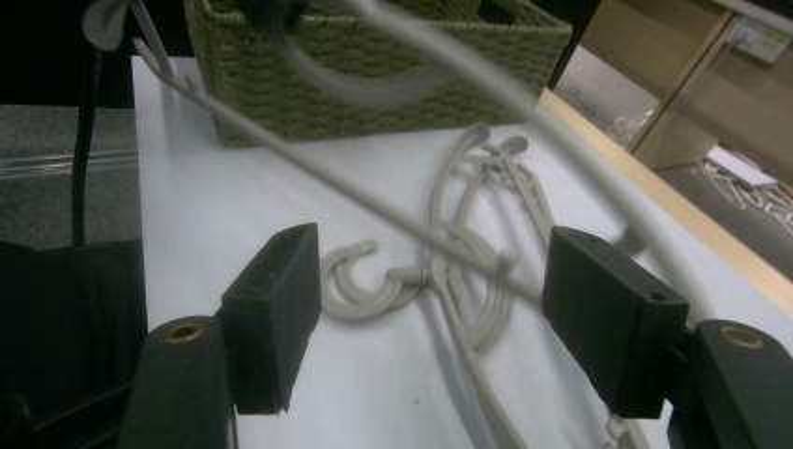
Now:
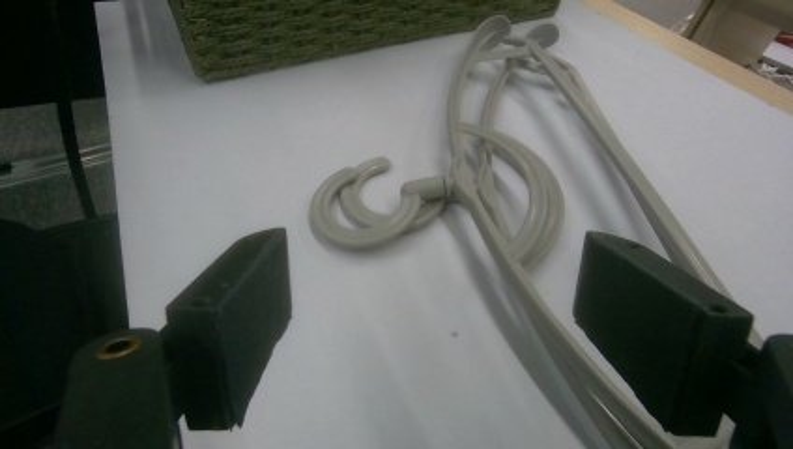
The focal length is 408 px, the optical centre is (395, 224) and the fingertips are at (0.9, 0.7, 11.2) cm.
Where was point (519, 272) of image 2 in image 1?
[471, 357]
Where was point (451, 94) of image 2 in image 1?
[435, 189]
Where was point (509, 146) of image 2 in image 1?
[476, 245]
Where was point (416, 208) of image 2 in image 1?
[397, 292]
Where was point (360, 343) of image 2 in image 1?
[341, 400]
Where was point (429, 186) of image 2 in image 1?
[409, 274]
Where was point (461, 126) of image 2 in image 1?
[439, 222]
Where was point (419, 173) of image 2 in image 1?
[402, 260]
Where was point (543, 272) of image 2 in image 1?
[490, 357]
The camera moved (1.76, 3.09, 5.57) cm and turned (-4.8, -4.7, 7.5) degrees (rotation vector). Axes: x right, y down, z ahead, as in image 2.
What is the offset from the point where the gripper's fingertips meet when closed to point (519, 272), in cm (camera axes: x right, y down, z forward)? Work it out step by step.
In image 1: (471, 357)
Lens distortion: small
Corrected for the turn = (471, 357) rotated by (4.8, 4.7, -7.5) degrees = (519, 309)
Disparity in y = 309 - 272 = 37 px
Pixels from centre = 309 - 224 = 85 px
Depth = (focal length * move down - pixels from centre * move ahead) / disparity = (408 * 3.09 - 85 * 5.57) / 37 = (1260.72 - 473.45) / 37 = 787.27 / 37 = 21.3 cm
Right of the camera = (x - centre x) * depth / focal length = (519 - 395) * 21.3 / 408 = 6.5 cm
Down from the camera = (y - centre y) * depth / focal length = (272 - 224) * 21.3 / 408 = 2.5 cm
From the fingertips = (right, down, depth) - fingertips = (6.5, 2.5, 21.3) - (0.9, 0.7, 11.2) = (5.6, 1.8, 10.1) cm
Between the fingers? no
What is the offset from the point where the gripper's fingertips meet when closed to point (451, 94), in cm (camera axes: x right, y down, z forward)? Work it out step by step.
In image 1: (435, 189)
Lens distortion: small
Corrected for the turn = (435, 189) rotated by (4.8, 4.7, -7.5) degrees = (462, 146)
Disparity in y = 146 - 94 = 52 px
Pixels from centre = 146 - 224 = -78 px
Depth = (focal length * move down - pixels from centre * move ahead) / disparity = (408 * 3.09 - (-78) * 5.57) / 52 = (1260.72 - (-434.46)) / 52 = 1695.18 / 52 = 32.6 cm
Right of the camera = (x - centre x) * depth / focal length = (451 - 395) * 32.6 / 408 = 4.5 cm
Down from the camera = (y - centre y) * depth / focal length = (94 - 224) * 32.6 / 408 = -10.4 cm
From the fingertips = (right, down, depth) - fingertips = (4.5, -10.4, 32.6) - (0.9, 0.7, 11.2) = (3.6, -11.1, 21.4) cm
Between the fingers? no
